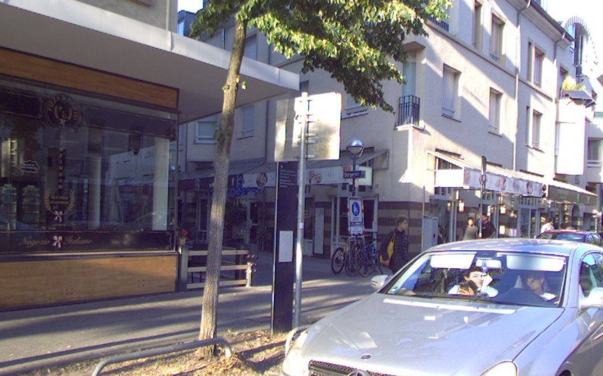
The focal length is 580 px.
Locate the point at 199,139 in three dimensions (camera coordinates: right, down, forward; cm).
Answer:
(-509, -227, 2854)

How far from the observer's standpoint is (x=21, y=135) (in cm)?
1759

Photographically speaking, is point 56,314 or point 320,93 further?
point 56,314

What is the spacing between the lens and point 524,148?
82.3ft

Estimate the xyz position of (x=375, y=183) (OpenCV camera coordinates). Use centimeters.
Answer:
(235, -13, 1873)

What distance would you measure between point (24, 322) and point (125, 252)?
2.46 metres

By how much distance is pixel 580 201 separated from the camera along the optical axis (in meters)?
32.6

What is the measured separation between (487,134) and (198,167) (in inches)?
576

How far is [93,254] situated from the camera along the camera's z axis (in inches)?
355

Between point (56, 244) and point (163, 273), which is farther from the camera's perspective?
point (163, 273)

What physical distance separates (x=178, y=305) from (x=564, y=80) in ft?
89.5

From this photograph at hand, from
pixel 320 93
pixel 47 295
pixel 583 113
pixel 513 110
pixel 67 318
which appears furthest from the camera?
pixel 583 113

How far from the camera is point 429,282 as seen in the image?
5.55 m

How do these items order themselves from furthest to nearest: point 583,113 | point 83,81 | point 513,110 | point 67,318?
point 583,113
point 513,110
point 83,81
point 67,318

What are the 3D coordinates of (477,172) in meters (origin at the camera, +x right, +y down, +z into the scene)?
(5.39, -0.45, 18.01)

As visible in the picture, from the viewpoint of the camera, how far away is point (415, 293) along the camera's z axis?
180 inches

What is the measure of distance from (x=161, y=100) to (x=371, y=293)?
6661mm

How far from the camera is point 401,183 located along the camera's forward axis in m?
17.8

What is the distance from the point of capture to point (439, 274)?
5781 millimetres

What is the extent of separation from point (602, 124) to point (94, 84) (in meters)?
32.5

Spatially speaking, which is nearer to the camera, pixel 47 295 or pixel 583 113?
pixel 47 295

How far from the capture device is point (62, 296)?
340 inches

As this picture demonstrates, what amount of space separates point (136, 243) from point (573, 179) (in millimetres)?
27307
